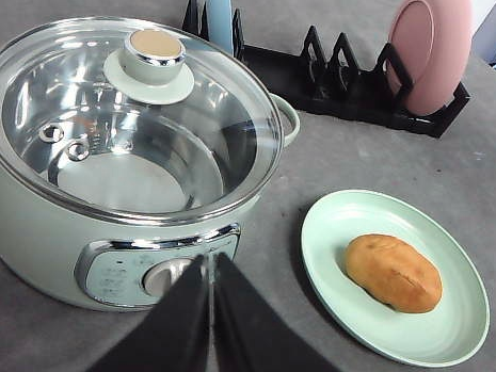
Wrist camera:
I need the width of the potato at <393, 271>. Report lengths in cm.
About 6.2 cm
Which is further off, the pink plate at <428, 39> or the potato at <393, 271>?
The pink plate
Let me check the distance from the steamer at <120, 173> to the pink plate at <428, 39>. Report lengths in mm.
About 434 mm
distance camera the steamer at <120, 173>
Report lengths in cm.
About 49.8 cm
